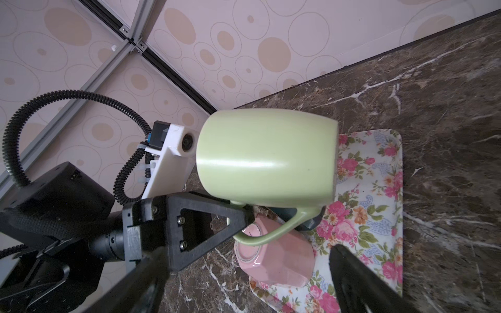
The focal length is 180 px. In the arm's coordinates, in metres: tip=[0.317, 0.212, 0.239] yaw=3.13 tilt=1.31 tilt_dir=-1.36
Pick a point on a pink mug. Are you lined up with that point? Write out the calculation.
Pink mug: pixel (279, 262)
Where the gripper would land, going straight down: (362, 298)
Offset right in the image ~ -0.063 m
Offset up in the image ~ 0.032 m
Image right, in the arm's axes = (cos(yaw), sin(yaw)) = (cos(3.13), sin(3.13)) = (-1.000, 0.012)
Image up, in the arm's axes = (-sin(yaw), cos(yaw)) = (-0.012, -1.000)
Move = offset right * image right + offset up * image up = -0.063 * (-1.000, 0.012) + 0.032 * (-0.012, -1.000) = (0.063, -0.033) m
Target = tip + move = (0.317, 0.212) + (0.063, -0.033) = (0.380, 0.179) m
Distance to move = sqrt(0.063**2 + (-0.033)**2) = 0.071 m
Lined up (within 0.02 m)? 0.071 >= 0.02, so no
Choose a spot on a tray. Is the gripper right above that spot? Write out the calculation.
Tray: pixel (361, 223)
Where the gripper would land, going straight down: (362, 298)
Offset right in the image ~ 0.032 m
Offset up in the image ~ 0.080 m
Image right, in the arm's axes = (cos(yaw), sin(yaw)) = (cos(3.13), sin(3.13)) = (-1.000, 0.012)
Image up, in the arm's axes = (-sin(yaw), cos(yaw)) = (-0.012, -1.000)
Move = offset right * image right + offset up * image up = 0.032 * (-1.000, 0.012) + 0.080 * (-0.012, -1.000) = (-0.033, -0.080) m
Target = tip + move = (0.317, 0.212) + (-0.033, -0.080) = (0.284, 0.132) m
Distance to move = sqrt((-0.033)**2 + (-0.080)**2) = 0.087 m
Lined up (within 0.02 m)? 0.087 >= 0.02, so no
